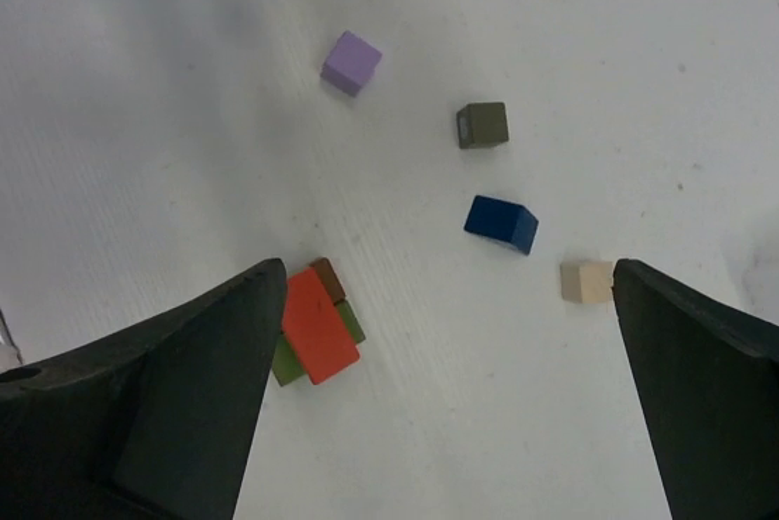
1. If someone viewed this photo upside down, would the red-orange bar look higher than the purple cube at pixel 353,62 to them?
Yes.
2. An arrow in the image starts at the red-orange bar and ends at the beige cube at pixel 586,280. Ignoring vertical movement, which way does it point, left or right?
Right.
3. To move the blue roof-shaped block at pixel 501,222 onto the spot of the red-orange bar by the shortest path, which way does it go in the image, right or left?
Left.
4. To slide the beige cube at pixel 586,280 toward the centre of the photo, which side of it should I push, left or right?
Right.
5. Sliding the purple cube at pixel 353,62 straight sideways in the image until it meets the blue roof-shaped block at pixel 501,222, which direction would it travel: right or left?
Right.
